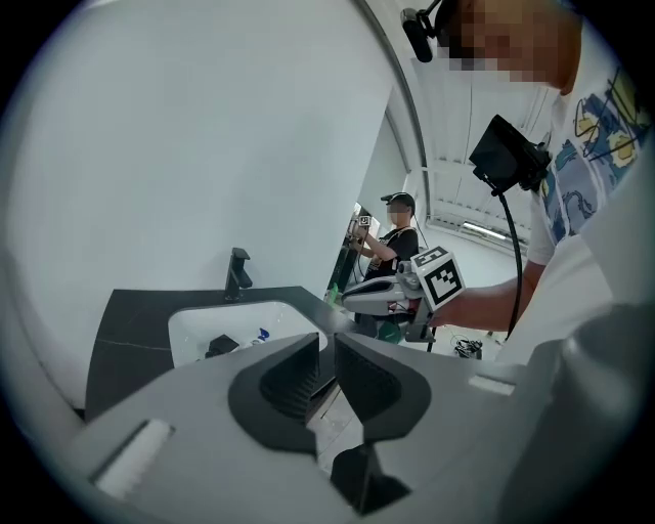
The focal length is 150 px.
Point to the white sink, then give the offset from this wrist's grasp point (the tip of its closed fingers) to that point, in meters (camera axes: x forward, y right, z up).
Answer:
[189, 328], offset (0.239, -0.423, -0.150)

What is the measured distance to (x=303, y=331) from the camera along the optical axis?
0.53 m

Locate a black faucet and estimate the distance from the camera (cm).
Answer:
[238,273], 44.2 cm

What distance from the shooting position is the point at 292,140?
0.53 metres

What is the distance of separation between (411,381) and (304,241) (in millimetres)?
759

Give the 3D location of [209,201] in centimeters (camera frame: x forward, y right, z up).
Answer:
(39.8, -37.3, 18.7)

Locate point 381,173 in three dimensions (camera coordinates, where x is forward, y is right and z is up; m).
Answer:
(1.592, 0.609, 1.005)

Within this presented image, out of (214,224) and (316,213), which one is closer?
(214,224)

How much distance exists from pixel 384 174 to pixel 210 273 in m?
1.95

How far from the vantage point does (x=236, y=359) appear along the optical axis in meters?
0.06

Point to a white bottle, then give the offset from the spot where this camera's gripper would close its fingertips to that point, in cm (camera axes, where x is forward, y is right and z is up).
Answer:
[253, 340], offset (38.1, -27.9, -23.6)

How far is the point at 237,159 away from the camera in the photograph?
0.41m

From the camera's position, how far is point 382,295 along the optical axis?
0.766 ft

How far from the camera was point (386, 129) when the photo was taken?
4.515 ft

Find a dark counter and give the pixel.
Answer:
[124, 344]

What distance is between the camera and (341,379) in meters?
0.09

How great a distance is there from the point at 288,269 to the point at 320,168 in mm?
528

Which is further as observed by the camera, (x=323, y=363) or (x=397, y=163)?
(x=397, y=163)

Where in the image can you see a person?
(395, 236)

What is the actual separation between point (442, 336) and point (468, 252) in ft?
8.41

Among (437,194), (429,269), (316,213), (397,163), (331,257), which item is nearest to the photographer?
(429,269)

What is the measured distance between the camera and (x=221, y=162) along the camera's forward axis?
0.38 metres

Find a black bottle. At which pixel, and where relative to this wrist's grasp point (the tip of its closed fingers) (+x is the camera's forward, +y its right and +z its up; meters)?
(218,346), offset (0.245, -0.323, -0.194)
